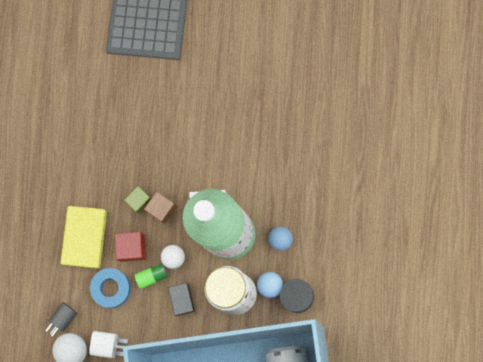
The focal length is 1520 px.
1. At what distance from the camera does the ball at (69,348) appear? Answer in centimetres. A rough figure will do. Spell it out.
two hundred fifty-three centimetres
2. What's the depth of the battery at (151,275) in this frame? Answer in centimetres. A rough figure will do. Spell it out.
two hundred fifty-six centimetres
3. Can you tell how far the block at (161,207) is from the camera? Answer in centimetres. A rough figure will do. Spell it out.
two hundred fifty-six centimetres
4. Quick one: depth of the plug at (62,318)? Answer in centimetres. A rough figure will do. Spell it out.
two hundred fifty-six centimetres
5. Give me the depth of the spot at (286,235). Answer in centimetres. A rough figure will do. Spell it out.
two hundred fifty-three centimetres
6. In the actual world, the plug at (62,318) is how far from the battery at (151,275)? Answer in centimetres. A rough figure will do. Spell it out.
seventeen centimetres
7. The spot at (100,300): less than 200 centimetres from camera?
no
